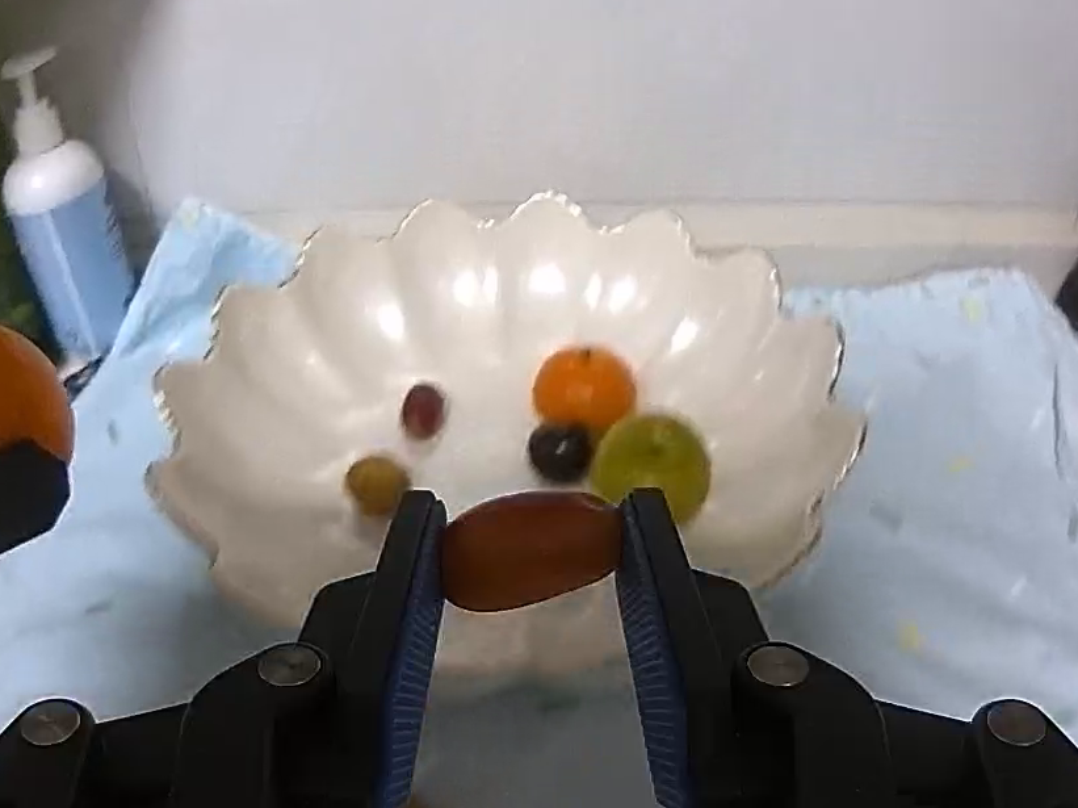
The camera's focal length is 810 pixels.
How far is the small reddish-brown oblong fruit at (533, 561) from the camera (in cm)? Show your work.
Real size ≈ 1.7 cm
Edges: (523, 492), (540, 603)
Size in the image = √((540 - 523)² + (603 - 492)²) = 112 px
Depth = focal length · real size / size in the image = 810 · 1.7 / 112 = 12.3 cm
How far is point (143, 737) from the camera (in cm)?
6.7
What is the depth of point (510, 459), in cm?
36.0
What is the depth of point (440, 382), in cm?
40.3
